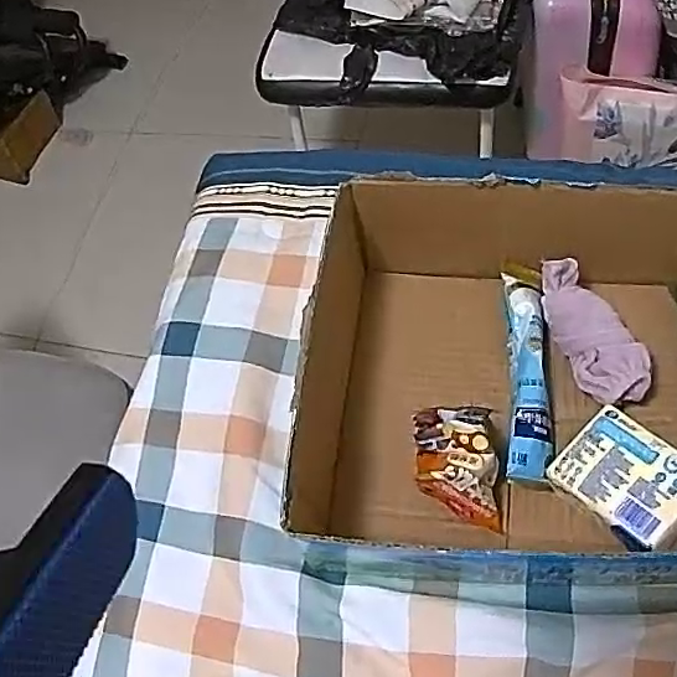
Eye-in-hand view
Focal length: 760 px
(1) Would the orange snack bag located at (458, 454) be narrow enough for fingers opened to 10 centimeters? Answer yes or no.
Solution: yes
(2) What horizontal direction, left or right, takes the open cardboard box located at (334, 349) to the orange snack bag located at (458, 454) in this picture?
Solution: right
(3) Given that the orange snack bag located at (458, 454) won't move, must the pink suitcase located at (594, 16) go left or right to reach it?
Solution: left
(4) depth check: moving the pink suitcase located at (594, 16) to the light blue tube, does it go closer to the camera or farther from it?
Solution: closer
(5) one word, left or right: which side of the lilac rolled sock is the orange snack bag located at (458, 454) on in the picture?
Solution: left
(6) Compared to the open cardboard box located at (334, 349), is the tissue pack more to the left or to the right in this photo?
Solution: right
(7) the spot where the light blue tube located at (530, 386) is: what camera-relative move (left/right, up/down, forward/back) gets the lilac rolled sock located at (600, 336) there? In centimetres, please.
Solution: left 5.2, down 3.3 and back 1.0
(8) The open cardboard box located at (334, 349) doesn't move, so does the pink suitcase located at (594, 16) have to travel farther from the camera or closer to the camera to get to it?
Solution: closer
